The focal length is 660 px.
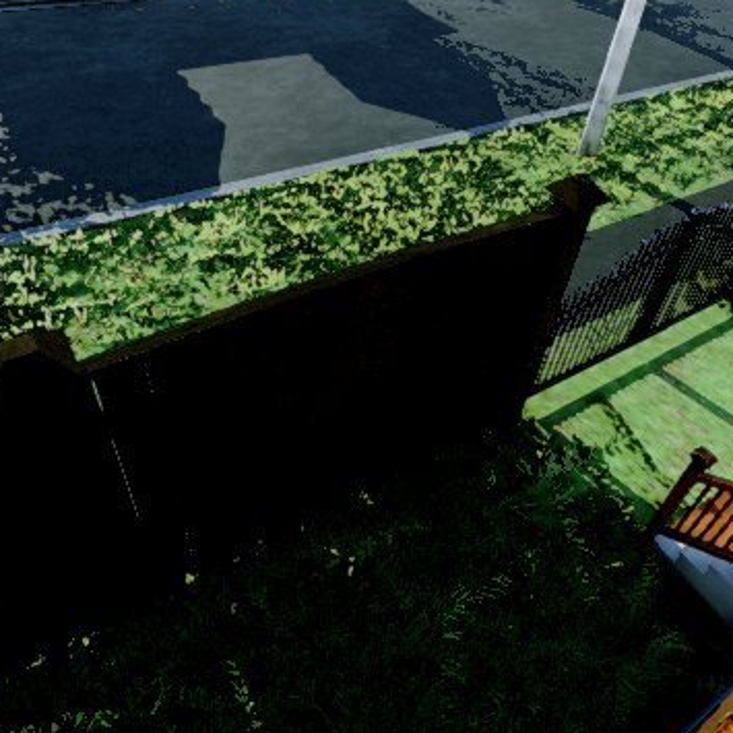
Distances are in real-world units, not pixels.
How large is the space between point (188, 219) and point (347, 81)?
4631 mm

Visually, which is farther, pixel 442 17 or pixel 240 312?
pixel 442 17

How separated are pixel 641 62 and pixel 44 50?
11.1 meters

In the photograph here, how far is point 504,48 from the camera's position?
1260 cm

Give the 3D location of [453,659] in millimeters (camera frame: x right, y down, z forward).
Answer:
(615, 1967, 4637)

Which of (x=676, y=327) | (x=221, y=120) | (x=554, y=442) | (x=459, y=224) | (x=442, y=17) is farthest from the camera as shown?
(x=442, y=17)

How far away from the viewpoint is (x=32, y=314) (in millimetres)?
6850

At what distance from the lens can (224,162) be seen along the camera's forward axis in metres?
9.09

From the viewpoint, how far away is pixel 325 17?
42.3ft

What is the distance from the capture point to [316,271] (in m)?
7.53

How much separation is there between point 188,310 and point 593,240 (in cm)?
502

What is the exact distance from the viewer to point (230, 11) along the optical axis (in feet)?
41.7

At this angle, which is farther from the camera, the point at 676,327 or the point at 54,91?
the point at 54,91

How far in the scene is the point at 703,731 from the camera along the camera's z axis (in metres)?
3.70

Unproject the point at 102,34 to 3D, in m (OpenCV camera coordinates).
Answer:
(-4.53, -5.81, 11.52)

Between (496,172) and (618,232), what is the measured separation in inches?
77.7

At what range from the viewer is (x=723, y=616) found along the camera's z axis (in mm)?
4813

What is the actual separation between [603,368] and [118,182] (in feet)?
20.9

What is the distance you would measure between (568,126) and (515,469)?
718 centimetres

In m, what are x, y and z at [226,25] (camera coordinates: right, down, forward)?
(-2.59, -6.43, 12.20)

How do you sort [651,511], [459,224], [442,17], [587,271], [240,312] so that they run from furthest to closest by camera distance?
[442,17]
[459,224]
[587,271]
[651,511]
[240,312]

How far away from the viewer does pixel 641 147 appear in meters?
10.1

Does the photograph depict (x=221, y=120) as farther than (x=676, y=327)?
Yes
